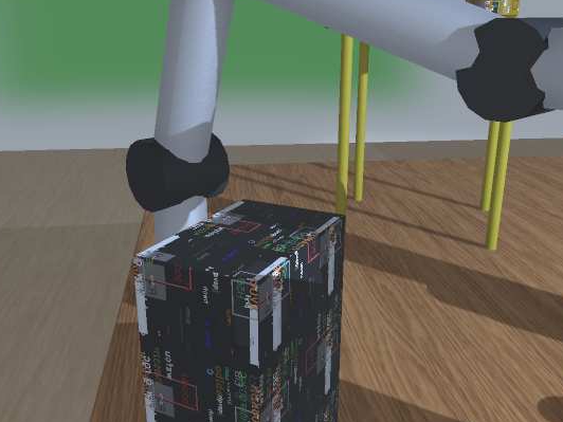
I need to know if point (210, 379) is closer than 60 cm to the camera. yes
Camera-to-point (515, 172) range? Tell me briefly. 101.9 cm, roughly.
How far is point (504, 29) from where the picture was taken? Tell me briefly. I'd estimate 36.1 cm.
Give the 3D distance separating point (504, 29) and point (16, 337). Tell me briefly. 195.5 cm
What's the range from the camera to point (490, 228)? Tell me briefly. Somewhere near 68.4 cm.
